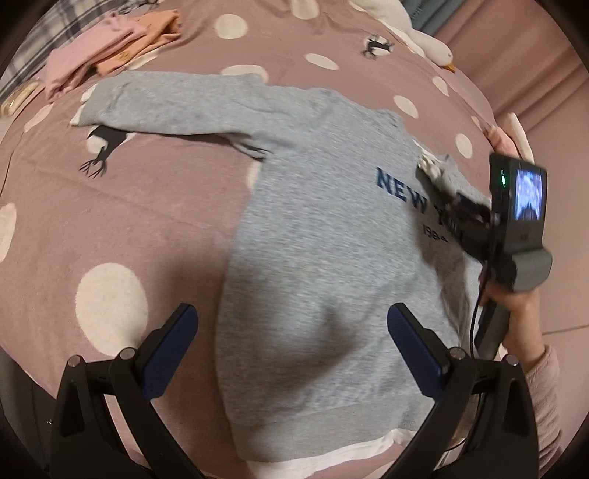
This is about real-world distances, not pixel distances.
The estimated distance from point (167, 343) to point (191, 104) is 9 inches.
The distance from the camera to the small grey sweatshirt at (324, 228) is 8 inches.
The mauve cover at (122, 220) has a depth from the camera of 6 inches.
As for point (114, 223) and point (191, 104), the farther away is point (191, 104).
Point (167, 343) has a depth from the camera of 3 inches.
